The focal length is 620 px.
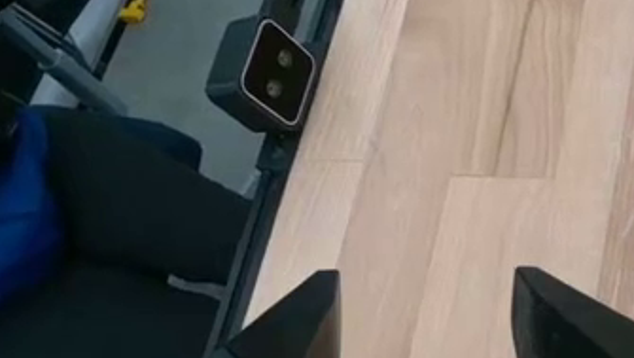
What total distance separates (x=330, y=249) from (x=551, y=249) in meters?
0.105

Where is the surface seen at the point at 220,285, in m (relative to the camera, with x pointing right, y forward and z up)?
(-0.132, 0.863, -0.148)

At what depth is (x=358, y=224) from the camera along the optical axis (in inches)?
11.43

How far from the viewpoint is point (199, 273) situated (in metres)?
0.847

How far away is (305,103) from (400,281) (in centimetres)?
11.6

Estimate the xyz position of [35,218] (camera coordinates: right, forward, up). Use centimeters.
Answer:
(-32.9, 74.2, -4.7)

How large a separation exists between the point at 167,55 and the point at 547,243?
1.951 metres

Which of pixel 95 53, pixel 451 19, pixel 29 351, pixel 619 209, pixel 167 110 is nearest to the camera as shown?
pixel 619 209

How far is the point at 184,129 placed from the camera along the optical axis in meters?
1.821

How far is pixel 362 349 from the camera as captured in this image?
0.263 meters

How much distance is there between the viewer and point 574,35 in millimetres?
266

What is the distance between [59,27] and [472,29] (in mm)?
2394

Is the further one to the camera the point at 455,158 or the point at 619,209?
the point at 455,158

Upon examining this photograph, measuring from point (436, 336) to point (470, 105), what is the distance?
0.108 metres

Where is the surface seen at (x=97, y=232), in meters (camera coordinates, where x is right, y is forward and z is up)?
(-0.278, 0.802, -0.068)

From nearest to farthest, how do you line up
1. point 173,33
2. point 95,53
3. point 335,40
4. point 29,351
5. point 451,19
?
point 451,19
point 335,40
point 29,351
point 173,33
point 95,53

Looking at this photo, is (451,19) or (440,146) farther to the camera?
(451,19)

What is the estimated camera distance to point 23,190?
73.9 centimetres

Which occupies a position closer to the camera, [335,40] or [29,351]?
[335,40]

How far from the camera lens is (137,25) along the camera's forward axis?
2251mm

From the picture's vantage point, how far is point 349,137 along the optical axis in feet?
1.034

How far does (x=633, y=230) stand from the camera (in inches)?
8.62

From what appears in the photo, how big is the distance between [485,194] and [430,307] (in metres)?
0.054
